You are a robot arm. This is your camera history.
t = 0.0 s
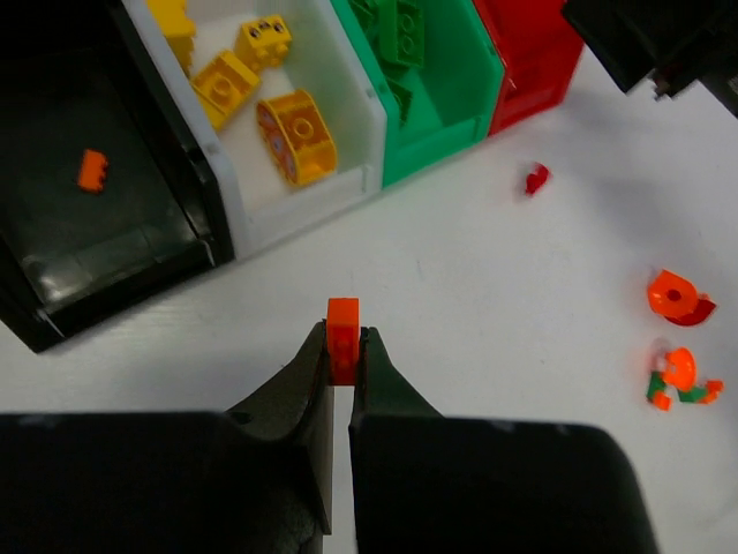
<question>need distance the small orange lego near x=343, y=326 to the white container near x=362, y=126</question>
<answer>About 219 mm</answer>
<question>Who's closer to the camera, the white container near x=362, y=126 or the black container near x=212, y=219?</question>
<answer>The black container</answer>
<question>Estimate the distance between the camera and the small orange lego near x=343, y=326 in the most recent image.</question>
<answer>About 120 mm</answer>
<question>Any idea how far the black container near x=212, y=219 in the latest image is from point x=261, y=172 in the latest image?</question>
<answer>About 85 mm</answer>
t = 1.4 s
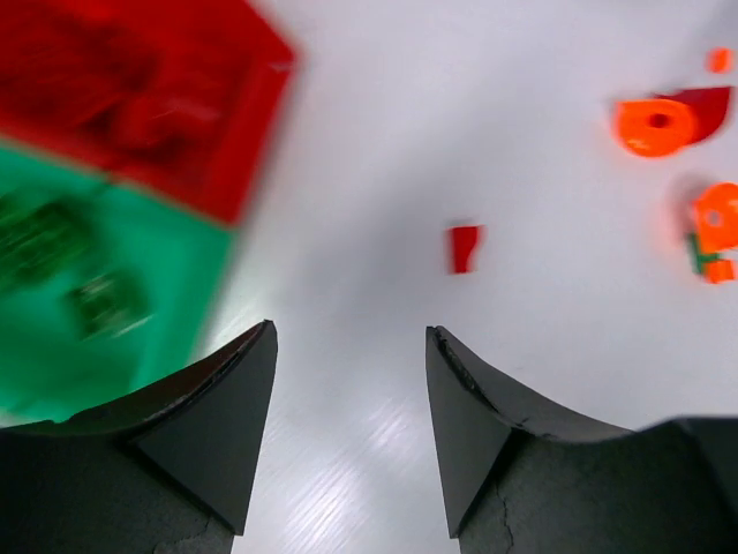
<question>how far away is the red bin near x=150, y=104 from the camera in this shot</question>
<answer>About 260 mm</answer>
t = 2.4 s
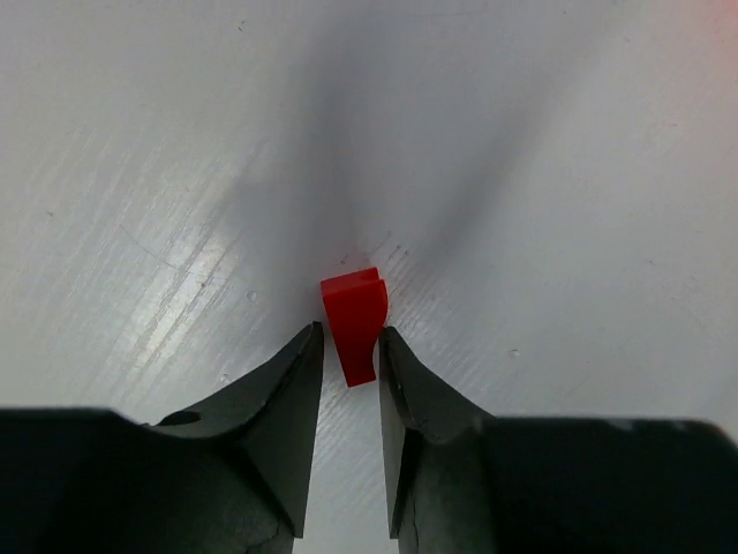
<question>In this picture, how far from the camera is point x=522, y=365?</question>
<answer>About 166 mm</answer>
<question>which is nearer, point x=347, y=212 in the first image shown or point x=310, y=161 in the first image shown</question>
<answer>Point x=310, y=161 in the first image shown</answer>
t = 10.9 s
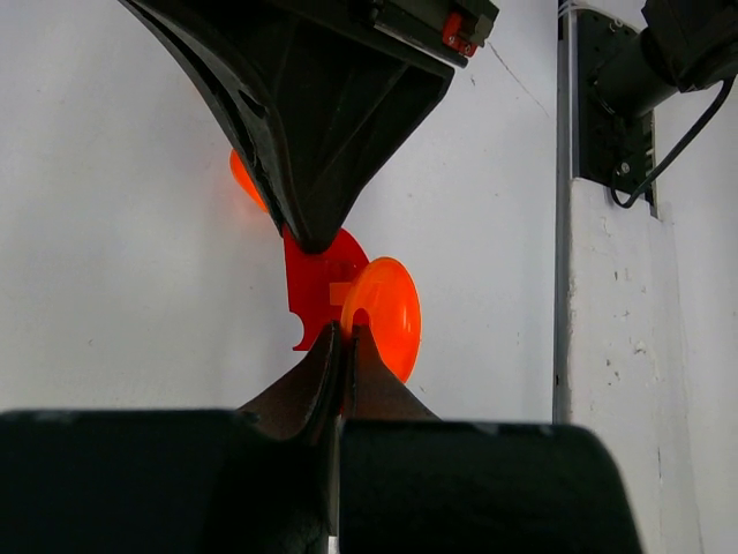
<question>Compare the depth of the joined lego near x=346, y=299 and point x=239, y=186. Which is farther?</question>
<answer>Point x=239, y=186</answer>
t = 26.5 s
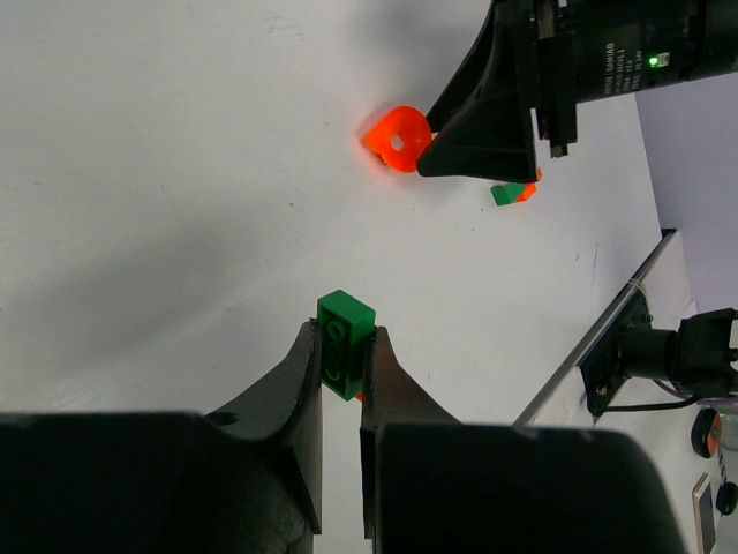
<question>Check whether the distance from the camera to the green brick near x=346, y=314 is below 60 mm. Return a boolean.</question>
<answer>False</answer>
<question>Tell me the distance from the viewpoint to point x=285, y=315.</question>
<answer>About 287 mm</answer>
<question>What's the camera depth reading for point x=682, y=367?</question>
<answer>About 493 mm</answer>
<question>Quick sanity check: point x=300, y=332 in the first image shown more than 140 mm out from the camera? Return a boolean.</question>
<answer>True</answer>
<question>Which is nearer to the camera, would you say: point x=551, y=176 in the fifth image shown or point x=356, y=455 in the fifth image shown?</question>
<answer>Point x=356, y=455 in the fifth image shown</answer>
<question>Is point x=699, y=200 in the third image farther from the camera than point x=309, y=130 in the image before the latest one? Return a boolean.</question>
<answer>True</answer>
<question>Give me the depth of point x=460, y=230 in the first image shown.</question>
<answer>About 413 mm</answer>
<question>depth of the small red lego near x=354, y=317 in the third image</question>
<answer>About 141 mm</answer>
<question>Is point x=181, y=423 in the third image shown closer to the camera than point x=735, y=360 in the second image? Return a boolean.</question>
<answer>True</answer>
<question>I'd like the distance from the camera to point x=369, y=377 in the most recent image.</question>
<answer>About 99 mm</answer>
